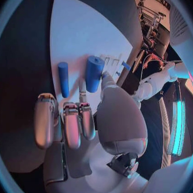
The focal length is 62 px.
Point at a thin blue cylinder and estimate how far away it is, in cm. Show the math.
Position in the image: (64, 79)
Endpoints: (62, 62), (64, 97)
Size in the image = √((64 - 62)² + (97 - 62)²) = 35 px
Real size ≈ 4.8 cm
Distance = focal length · real size / size in the image = 62 · 4.8 / 35 = 8.5 cm
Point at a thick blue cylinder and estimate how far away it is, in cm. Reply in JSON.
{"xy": [94, 73], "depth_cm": 11.3}
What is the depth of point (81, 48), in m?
0.09
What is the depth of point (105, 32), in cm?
10.0
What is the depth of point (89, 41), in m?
0.09
